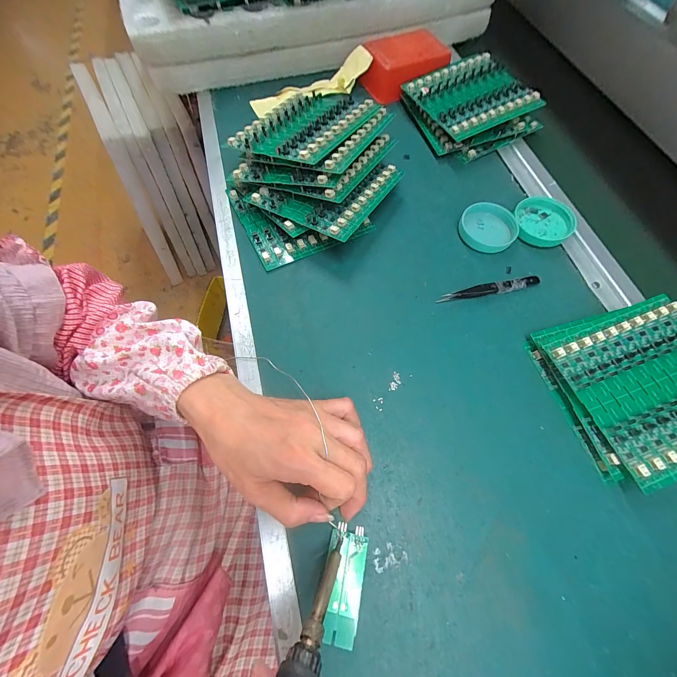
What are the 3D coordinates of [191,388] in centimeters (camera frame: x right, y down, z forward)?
(-11.3, 3.9, 22.9)

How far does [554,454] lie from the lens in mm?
261

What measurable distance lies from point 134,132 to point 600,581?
110.3 cm

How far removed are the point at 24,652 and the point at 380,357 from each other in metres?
0.297

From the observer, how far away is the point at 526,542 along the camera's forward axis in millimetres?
234

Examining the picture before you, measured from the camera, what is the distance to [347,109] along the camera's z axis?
13.92 inches

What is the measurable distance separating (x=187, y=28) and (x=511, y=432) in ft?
2.066

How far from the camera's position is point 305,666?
0.508 feet

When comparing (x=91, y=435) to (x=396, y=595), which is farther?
(x=91, y=435)

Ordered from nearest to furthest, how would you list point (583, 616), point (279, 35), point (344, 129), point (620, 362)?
point (583, 616) → point (620, 362) → point (344, 129) → point (279, 35)

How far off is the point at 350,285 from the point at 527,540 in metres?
0.273

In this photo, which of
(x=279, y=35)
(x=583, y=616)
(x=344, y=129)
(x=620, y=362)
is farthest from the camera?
(x=279, y=35)

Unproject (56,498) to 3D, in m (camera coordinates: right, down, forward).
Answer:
(-0.176, 0.100, 0.186)

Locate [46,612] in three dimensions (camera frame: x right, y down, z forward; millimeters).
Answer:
(-173, 163, 177)

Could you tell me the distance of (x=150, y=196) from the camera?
87.0cm

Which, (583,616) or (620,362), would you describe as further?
(620,362)

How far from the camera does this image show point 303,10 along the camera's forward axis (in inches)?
17.60

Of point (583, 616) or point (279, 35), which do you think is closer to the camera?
point (583, 616)

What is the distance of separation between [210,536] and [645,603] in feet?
1.284

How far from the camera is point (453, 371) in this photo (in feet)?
0.953

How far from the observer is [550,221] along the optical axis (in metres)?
0.362

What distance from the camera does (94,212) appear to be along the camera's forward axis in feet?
4.973

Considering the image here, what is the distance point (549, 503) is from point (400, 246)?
0.934 feet
